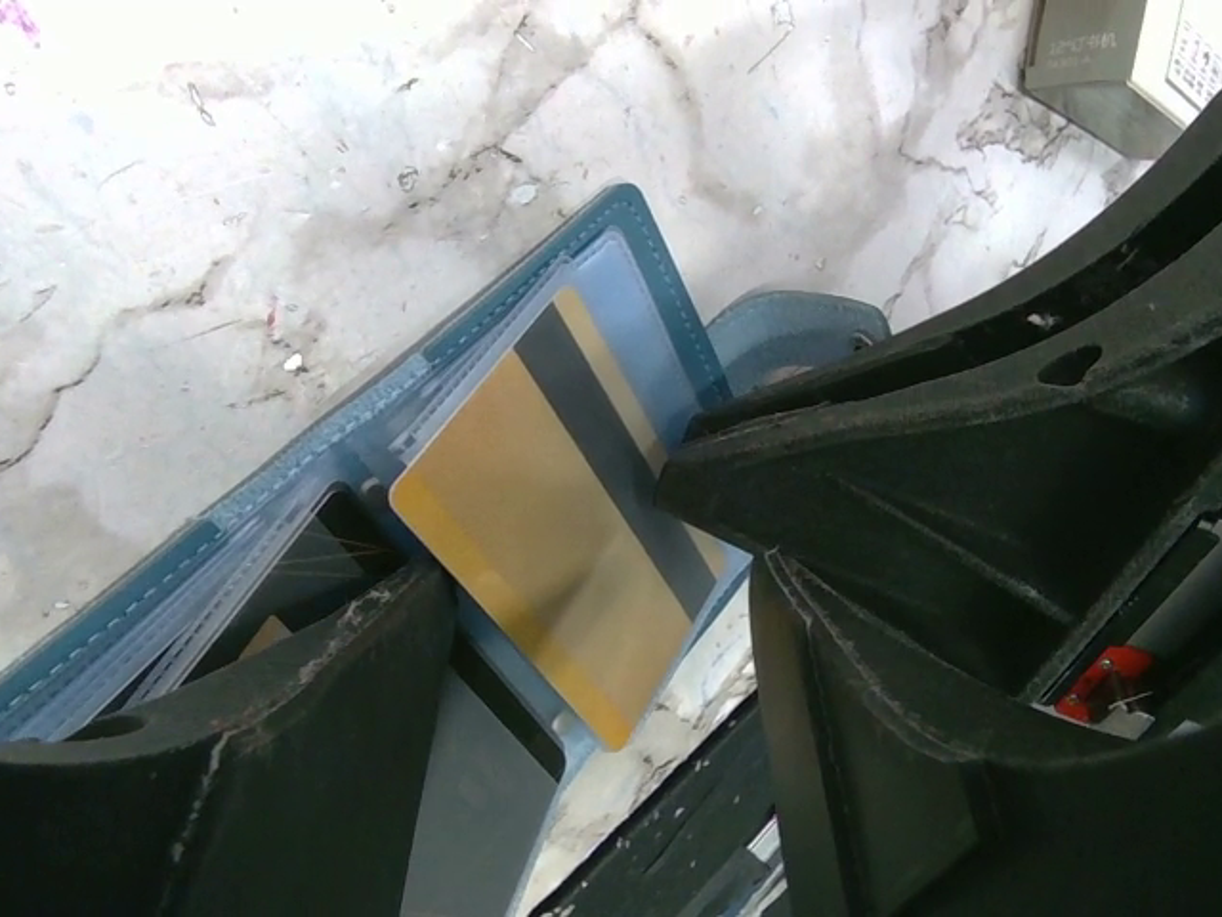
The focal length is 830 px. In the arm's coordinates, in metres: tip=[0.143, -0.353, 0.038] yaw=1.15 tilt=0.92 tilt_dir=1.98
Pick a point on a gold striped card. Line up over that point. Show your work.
Gold striped card: pixel (520, 495)
Spot straight below the gripper: (556, 553)
Offset right in the picture ≈ -0.008 m
Offset up in the picture ≈ 0.013 m
Picture right, in the arm's axes = (cos(yaw), sin(yaw)) = (cos(1.15), sin(1.15)) = (0.408, 0.913)
Picture up, in the arm's axes = (-sin(yaw), cos(yaw)) = (-0.913, 0.408)
Move = offset right × picture right + offset up × picture up = -0.008 × (0.408, 0.913) + 0.013 × (-0.913, 0.408) = (-0.015, -0.002) m
Goal = tip + move = (0.143, -0.353) + (-0.015, -0.002) = (0.128, -0.355) m
Distance to move = √((-0.015)² + (-0.002)²) = 0.015 m
Lined up before moving (within 0.02 m)? 0.015 < 0.02, so yes
